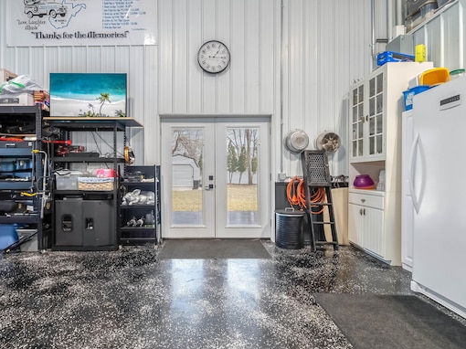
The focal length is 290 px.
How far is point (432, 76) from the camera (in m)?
2.912
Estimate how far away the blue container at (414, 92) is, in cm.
305.5
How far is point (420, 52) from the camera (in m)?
3.314
